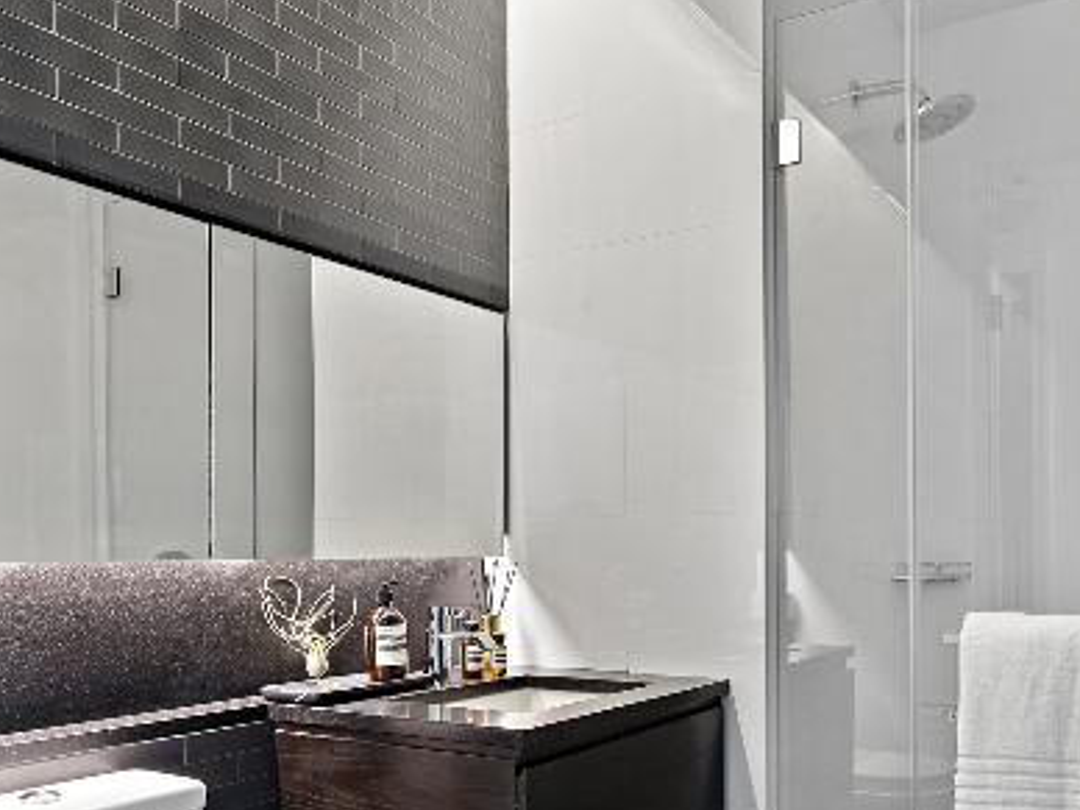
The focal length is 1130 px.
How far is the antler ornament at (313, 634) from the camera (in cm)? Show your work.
Opposite edges: (321, 590), (320, 679)
Physical size ≈ 17.8 cm
Size in pixels = sqrt((321 - 320)^2 + (679 - 590)^2) = 89 px
Distance = focal length * physical size / size in pixels = 1130 * 17.8 / 89 = 226.0 cm
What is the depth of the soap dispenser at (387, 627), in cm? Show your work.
Opposite edges: (386, 584), (389, 682)
Physical size ≈ 20.3 cm
Size in pixels = sqrt((389 - 386)^2 + (682 - 584)^2) = 98 px
Distance = focal length * physical size / size in pixels = 1130 * 20.3 / 98 = 234.1 cm
